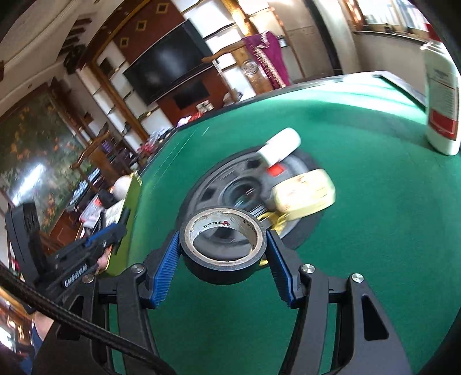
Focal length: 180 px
Given a 9 cm finger opening, is the tape roll too wide? Answer in JSON. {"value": false}
Relative position in the image: is the tape roll right or left of the small white bottle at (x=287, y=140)? Answer in JSON. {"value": "left"}
Destination is the tape roll. Moving the small white bottle there: closer to the camera or farther from the camera? Answer in JSON. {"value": "closer"}
Which way does the small white bottle have to go in the picture to reach the tape roll? Up or down? Answer in JSON. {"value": "down"}
